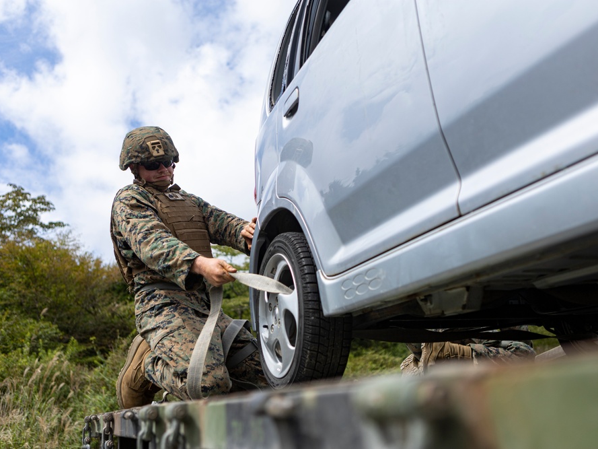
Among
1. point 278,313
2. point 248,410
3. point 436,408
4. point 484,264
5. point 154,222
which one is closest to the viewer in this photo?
point 436,408

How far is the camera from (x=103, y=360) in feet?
28.0

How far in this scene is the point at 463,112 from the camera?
58.0 inches

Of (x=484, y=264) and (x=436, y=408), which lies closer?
(x=436, y=408)

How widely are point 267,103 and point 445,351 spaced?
5.72 ft

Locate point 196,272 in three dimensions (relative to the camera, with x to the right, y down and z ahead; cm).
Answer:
(-46, 22, 268)

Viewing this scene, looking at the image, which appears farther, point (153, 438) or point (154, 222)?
point (154, 222)

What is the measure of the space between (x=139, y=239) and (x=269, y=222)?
0.65m

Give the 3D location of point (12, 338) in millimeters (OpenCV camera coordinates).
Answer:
(-4797, 1903, 9945)

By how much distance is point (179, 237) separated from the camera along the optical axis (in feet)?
10.6

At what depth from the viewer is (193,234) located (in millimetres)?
3297

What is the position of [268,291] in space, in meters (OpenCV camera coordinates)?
(-0.13, 0.29, 2.52)

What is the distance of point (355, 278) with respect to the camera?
1900 millimetres

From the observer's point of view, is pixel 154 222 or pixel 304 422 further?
pixel 154 222

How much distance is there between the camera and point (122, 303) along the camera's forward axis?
42.1 feet

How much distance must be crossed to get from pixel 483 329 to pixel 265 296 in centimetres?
104

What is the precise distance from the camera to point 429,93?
5.16 feet

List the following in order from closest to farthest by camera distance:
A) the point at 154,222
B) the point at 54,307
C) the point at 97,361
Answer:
the point at 154,222 < the point at 97,361 < the point at 54,307

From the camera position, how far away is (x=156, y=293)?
3.01 metres

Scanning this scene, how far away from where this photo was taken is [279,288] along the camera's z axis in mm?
2401

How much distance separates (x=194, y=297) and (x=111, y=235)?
59 cm

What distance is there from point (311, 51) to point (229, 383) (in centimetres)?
155

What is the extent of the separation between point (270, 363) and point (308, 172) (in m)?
0.82
